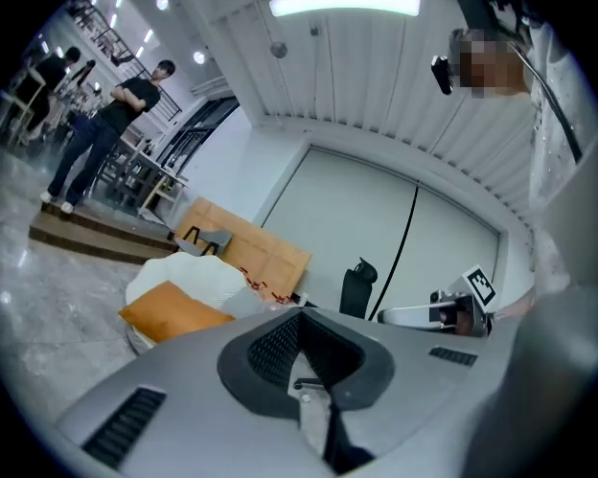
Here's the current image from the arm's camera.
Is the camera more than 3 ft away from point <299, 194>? Yes.
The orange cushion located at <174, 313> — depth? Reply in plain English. Maybe 1.7 ft.
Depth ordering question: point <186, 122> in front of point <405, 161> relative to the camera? No.
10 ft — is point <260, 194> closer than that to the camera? Yes.
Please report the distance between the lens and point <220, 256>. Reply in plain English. Approximately 5.4 ft.
